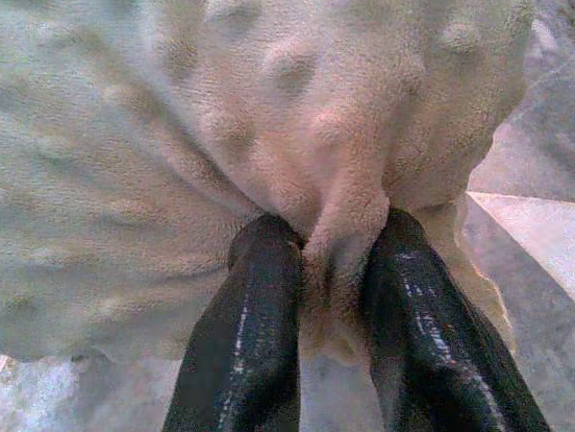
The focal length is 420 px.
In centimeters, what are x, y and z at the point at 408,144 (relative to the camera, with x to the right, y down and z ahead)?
(2.5, -1.5, 8.7)

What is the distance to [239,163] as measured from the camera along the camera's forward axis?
9.1 cm

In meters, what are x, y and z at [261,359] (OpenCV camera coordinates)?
(-0.003, 0.020, 0.060)

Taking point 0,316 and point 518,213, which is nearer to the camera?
point 0,316

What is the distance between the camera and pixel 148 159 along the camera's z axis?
10.1 centimetres

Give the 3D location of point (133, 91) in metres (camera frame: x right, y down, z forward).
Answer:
(-0.034, -0.028, 0.095)

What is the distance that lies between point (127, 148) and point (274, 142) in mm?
37

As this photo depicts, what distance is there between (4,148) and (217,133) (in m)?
0.06

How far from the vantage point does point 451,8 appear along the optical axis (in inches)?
3.29

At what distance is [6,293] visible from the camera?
110 millimetres

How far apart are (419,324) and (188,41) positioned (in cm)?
7.1

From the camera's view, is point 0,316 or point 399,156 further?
point 0,316

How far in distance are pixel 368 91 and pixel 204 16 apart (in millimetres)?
38

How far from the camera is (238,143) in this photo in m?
0.09

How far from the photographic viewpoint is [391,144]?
0.277 feet

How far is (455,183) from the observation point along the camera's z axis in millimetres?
105

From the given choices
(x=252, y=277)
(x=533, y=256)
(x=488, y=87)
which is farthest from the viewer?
(x=533, y=256)

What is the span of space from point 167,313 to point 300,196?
0.175 ft

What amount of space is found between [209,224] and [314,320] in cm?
3.5

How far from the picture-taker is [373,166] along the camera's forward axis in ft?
0.26

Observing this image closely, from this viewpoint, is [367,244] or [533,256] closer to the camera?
[367,244]

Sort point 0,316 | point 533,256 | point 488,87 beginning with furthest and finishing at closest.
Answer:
point 533,256
point 0,316
point 488,87

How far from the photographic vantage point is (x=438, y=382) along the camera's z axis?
0.194 ft
